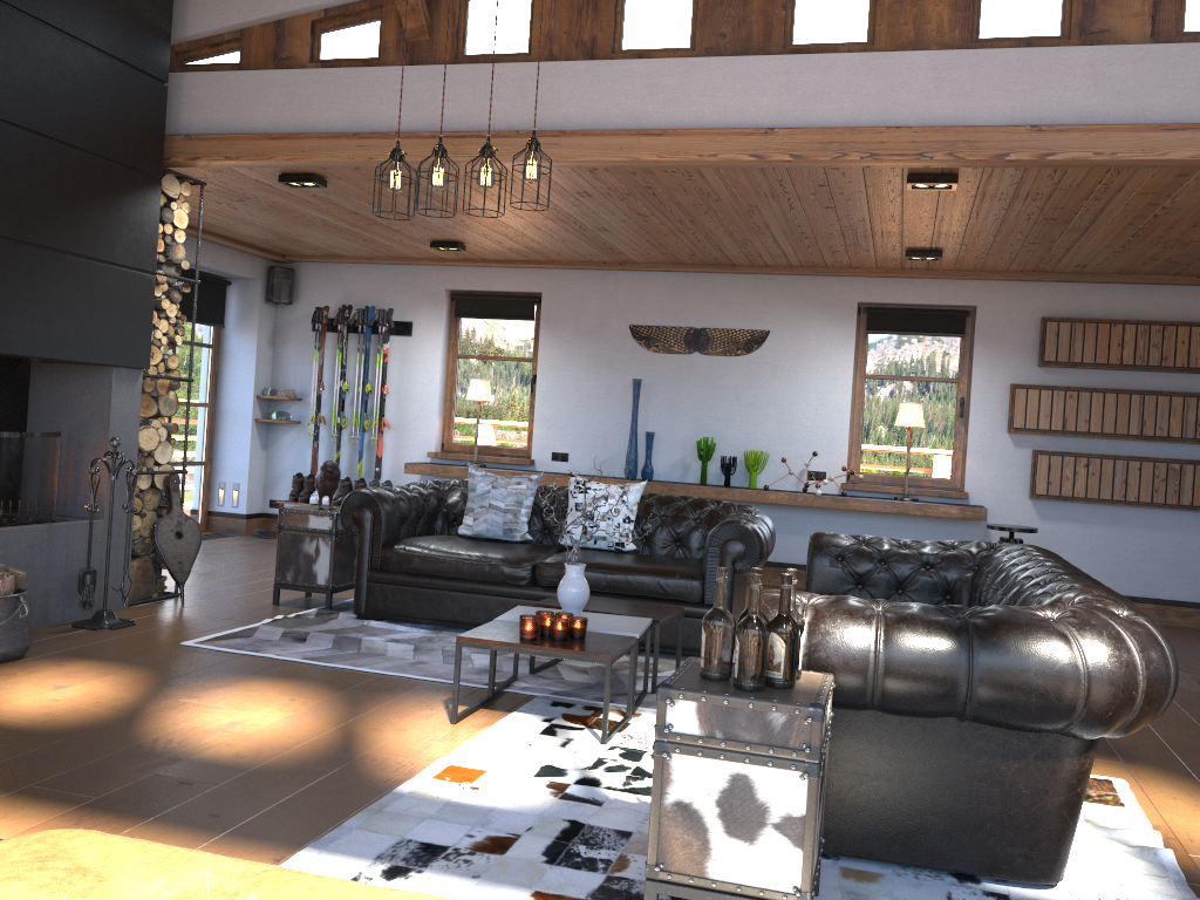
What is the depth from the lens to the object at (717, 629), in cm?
268.2
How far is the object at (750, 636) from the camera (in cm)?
259.5
